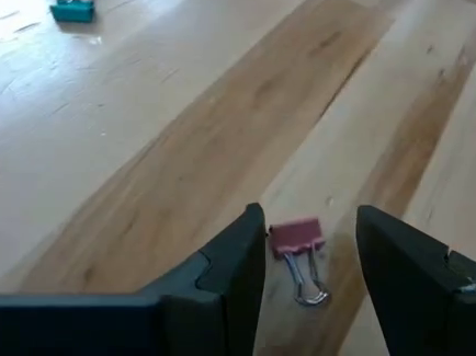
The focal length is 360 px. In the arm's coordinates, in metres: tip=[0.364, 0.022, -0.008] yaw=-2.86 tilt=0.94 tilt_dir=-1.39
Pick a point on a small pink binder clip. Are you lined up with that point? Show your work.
Small pink binder clip: pixel (297, 239)
Going straight down, the gripper lands at: (313, 232)
Error right in the image ≈ -0.006 m
Error up in the image ≈ -0.002 m
Image right, in the arm's axes = (cos(yaw), sin(yaw)) = (cos(-2.86), sin(-2.86)) = (-0.961, -0.278)
Image up, in the arm's axes = (-sin(yaw), cos(yaw)) = (0.278, -0.961)
Move = error right × image right + error up × image up = -0.006 × (-0.961, -0.278) + (-0.002) × (0.278, -0.961) = (0.005, 0.004) m
Target = tip + move = (0.364, 0.022) + (0.005, 0.004) = (0.369, 0.026) m
Length of the move = √(0.005² + 0.004²) = 0.006 m
Lined up (within 0.02 m)? 0.006 < 0.02, so yes
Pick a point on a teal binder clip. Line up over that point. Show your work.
Teal binder clip: pixel (71, 6)
Going straight down, the gripper lands at: (313, 232)
Error right in the image ≈ -0.101 m
Error up in the image ≈ 0.093 m
Image right, in the arm's axes = (cos(yaw), sin(yaw)) = (cos(-2.86), sin(-2.86)) = (-0.961, -0.278)
Image up, in the arm's axes = (-sin(yaw), cos(yaw)) = (0.278, -0.961)
Move = error right × image right + error up × image up = -0.101 × (-0.961, -0.278) + 0.093 × (0.278, -0.961) = (0.123, -0.061) m
Target = tip + move = (0.364, 0.022) + (0.123, -0.061) = (0.487, -0.039) m
Length of the move = √(0.123² + (-0.061)²) = 0.137 m
Lined up to begin with (within 0.02 m)? 0.137 ≥ 0.02, so no
